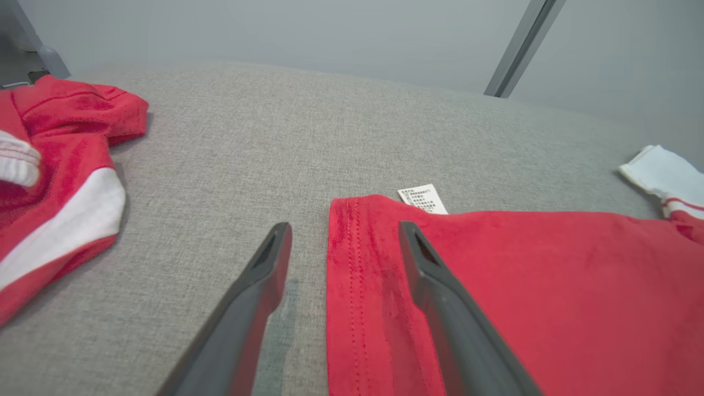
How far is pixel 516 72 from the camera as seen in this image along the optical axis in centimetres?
57.8

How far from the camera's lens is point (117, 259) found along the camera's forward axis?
5.20 inches

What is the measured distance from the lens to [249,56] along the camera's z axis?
548 millimetres

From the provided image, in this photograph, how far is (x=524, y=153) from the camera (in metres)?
0.238

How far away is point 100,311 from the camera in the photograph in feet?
0.384

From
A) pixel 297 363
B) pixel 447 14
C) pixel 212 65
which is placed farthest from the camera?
pixel 447 14

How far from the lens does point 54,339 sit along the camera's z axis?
0.107 meters

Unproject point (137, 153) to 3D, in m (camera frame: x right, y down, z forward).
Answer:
(-0.148, -0.038, 0.182)

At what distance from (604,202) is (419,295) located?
223 millimetres

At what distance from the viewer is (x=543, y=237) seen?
0.554ft

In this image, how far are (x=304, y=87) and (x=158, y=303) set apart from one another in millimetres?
234

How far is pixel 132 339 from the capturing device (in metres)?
0.112

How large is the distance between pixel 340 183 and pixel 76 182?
0.145 m

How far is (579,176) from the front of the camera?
22.6 centimetres

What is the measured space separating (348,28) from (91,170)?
0.514 m

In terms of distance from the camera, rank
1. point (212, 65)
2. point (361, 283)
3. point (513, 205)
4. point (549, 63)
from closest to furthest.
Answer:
point (361, 283), point (513, 205), point (212, 65), point (549, 63)

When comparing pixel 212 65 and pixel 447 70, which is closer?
pixel 212 65

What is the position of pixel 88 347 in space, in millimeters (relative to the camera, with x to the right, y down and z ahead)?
(-111, 59, 108)

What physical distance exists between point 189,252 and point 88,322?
0.162ft

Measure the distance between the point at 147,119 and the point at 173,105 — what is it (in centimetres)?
2.6

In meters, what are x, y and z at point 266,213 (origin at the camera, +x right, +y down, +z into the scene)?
(-0.051, 0.003, 0.160)

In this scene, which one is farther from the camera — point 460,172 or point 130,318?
point 460,172

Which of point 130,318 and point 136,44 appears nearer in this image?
point 130,318
